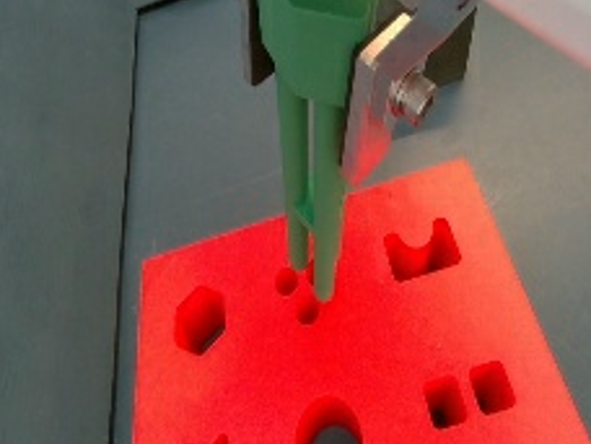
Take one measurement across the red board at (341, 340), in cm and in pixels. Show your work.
True span: about 23.2 cm
Endpoints: (141, 340), (543, 340)
Apparent span = 543 - 141 = 402 px
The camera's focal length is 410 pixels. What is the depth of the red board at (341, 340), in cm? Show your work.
Depth = focal length * true span / apparent span = 410 * 23.2 / 402 = 23.7 cm
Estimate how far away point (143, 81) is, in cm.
45.6
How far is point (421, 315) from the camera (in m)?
0.232
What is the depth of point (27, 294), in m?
0.280
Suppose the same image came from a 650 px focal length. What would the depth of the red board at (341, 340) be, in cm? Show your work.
Depth = focal length * true span / apparent span = 650 * 23.2 / 402 = 37.5 cm
